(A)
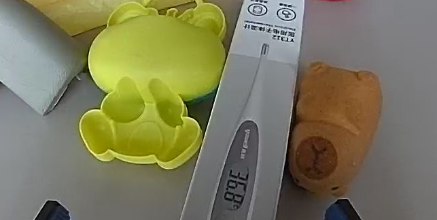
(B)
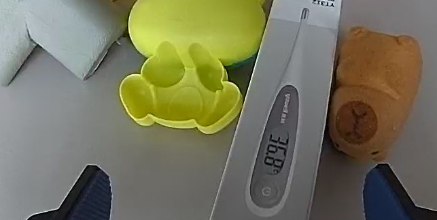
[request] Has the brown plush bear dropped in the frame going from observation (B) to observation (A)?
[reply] yes
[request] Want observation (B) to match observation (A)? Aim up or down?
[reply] up
